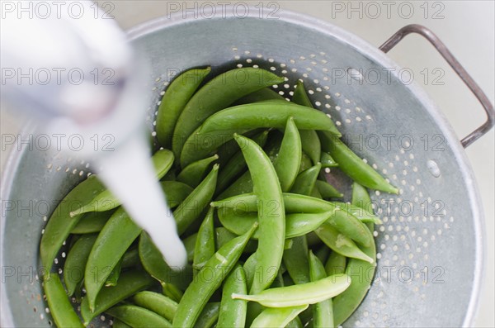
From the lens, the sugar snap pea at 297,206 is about 40.5 cm away.
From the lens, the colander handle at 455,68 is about 39.7 cm away.
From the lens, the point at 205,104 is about 42.2 cm away.
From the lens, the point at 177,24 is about 39.1 cm away.
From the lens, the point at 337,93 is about 43.8 cm away.
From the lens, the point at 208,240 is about 41.5 cm away.
